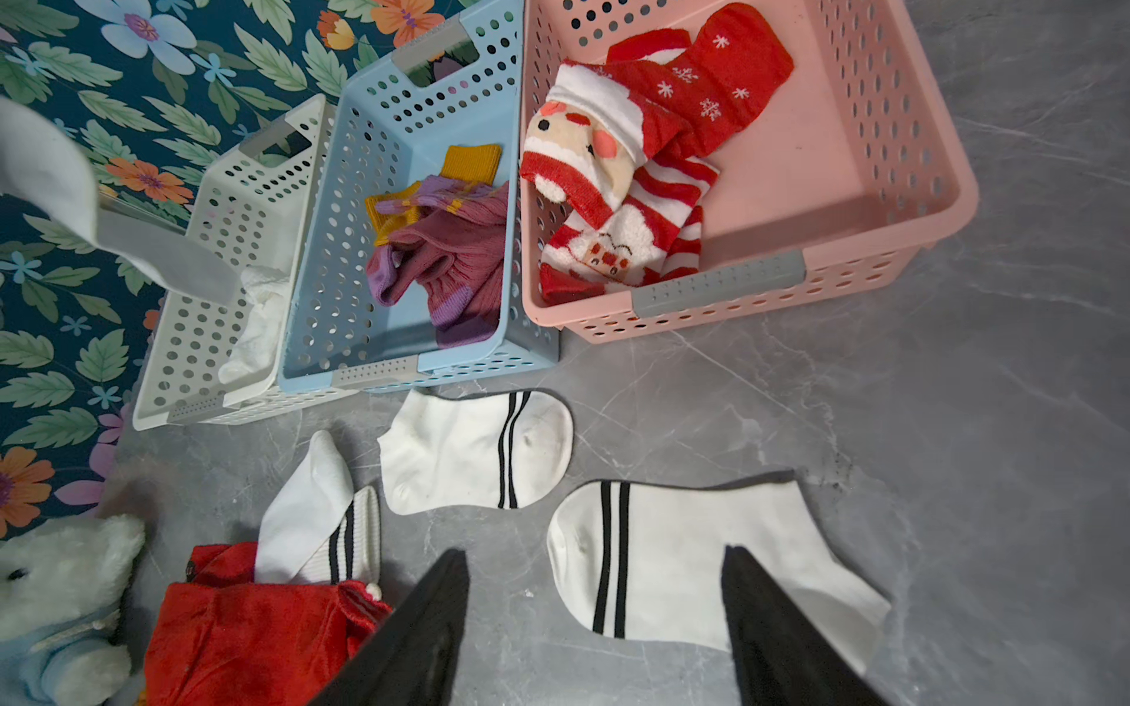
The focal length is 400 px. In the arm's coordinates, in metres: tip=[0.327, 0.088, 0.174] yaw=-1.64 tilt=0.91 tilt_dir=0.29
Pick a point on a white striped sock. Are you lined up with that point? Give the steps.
White striped sock: at (672, 550)
Going straight down, the gripper lands at: (699, 533)
Gap right in the image ≈ -0.016 m
Gap up in the image ≈ -0.008 m
Image right, in the arm's axes = (cos(yaw), sin(yaw)) = (cos(-1.64), sin(-1.64)) = (-0.069, -0.998)
Image up, in the arm's axes = (-sin(yaw), cos(yaw)) = (0.998, -0.069)
Move = gap right × image right + gap up × image up = -0.016 × (-0.069, -0.998) + (-0.008) × (0.998, -0.069) = (-0.007, 0.017) m
Goal = tip + move = (0.327, 0.088) + (-0.007, 0.017) = (0.320, 0.105) m
Distance to move = √((-0.007)² + 0.017²) = 0.018 m
Lined up (within 0.02 m)? 0.018 < 0.02, so yes
